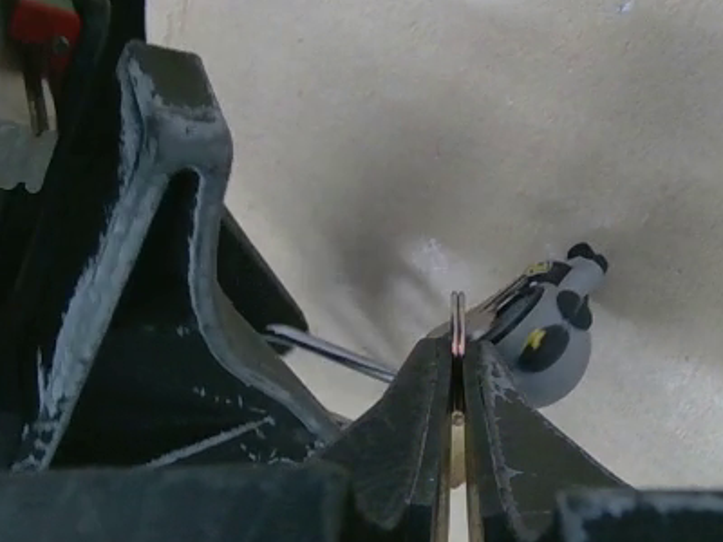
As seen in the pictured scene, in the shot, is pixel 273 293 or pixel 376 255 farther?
pixel 376 255

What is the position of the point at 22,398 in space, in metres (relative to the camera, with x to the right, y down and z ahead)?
(-0.048, 0.018, 0.121)

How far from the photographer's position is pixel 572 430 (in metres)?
0.205

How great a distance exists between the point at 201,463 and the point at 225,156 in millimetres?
79

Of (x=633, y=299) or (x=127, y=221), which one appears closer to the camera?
(x=127, y=221)

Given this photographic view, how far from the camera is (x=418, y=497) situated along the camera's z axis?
0.249 ft

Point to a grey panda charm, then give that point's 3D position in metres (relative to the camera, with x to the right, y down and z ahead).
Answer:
(553,338), at (0.041, 0.015, 0.165)

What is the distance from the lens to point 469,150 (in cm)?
20.5

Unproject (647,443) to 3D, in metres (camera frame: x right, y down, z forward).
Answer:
(0.073, 0.044, 0.194)

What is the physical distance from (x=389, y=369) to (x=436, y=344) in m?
0.096

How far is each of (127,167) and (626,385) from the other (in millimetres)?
141

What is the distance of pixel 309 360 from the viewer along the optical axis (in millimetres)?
248

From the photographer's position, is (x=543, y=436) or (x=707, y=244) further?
(x=707, y=244)

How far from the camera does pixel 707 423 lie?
7.28 inches

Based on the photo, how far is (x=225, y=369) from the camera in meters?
0.140

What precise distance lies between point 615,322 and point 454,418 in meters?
0.099

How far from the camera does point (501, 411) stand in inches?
4.05

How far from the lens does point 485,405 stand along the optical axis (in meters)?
0.104
